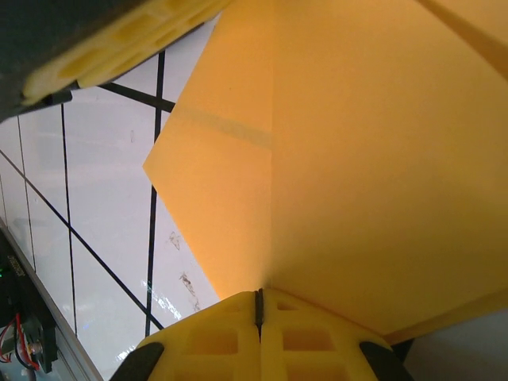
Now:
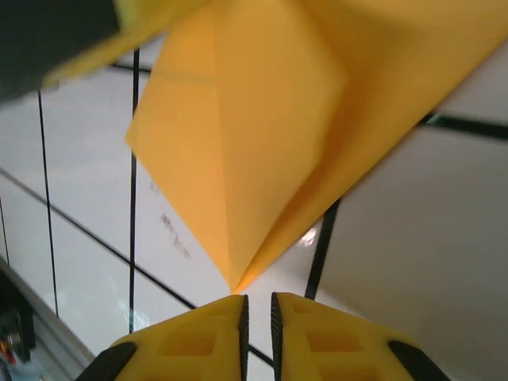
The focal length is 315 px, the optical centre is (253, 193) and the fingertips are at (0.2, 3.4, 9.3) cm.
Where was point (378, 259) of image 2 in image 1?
out of view
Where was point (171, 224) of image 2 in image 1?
[191, 286]
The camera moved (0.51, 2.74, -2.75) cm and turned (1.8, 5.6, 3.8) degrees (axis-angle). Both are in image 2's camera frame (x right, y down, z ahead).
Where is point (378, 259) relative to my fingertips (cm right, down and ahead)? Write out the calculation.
In image 1: out of view, so can't triangulate
Depth: about 9.1 cm
Right of the camera = (x - centre x) * depth / focal length = (378 - 253) * 9.1 / 315 = 3.6 cm
Down from the camera = (y - centre y) * depth / focal length = (259 - 193) * 9.1 / 315 = 1.9 cm
Offset = (right, down, depth) - fingertips = (3.6, 1.9, 9.1) - (0.2, 3.4, 9.3) = (3.4, -1.5, -0.2) cm
Is that point where the fingertips would close? maybe
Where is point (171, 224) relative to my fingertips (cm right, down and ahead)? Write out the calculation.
In image 1: (191, 286)
Lens distortion: small
Corrected for the turn = (191, 286) rotated by (-1.8, -5.6, -3.8) degrees = (164, 304)
Disparity in y = 304 - 224 = 80 px
Pixels from centre = 304 - 193 = 111 px
Depth = (focal length * move down - pixels from centre * move ahead) / disparity = (315 * 2.74 - 111 * (-2.75)) / 80 = (863.1 - (-305.25)) / 80 = 1168.35 / 80 = 14.6 cm
Right of the camera = (x - centre x) * depth / focal length = (171 - 253) * 14.6 / 315 = -3.8 cm
Down from the camera = (y - centre y) * depth / focal length = (224 - 193) * 14.6 / 315 = 1.4 cm
Offset = (right, down, depth) - fingertips = (-3.8, 1.4, 14.6) - (0.2, 3.4, 9.3) = (-4.0, -2.0, 5.3) cm
Is that point where the fingertips would close? no
